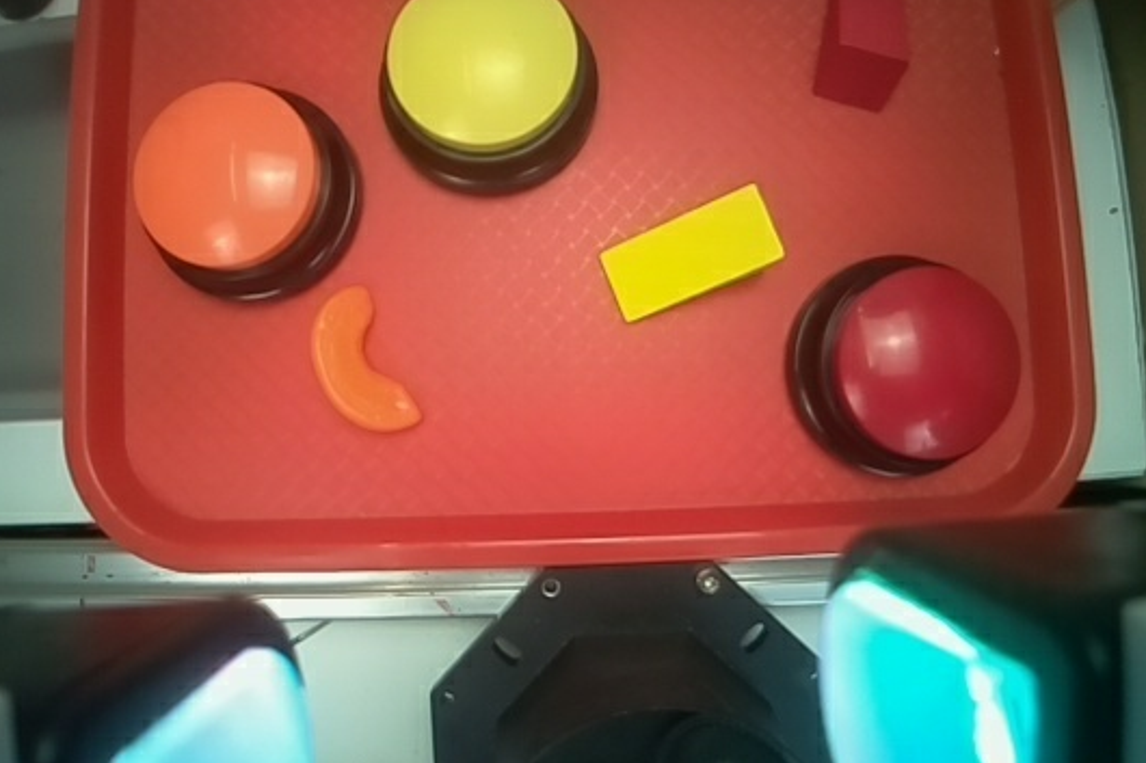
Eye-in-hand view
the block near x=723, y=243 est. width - 1.2 inches
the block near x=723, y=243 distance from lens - 10.8 inches
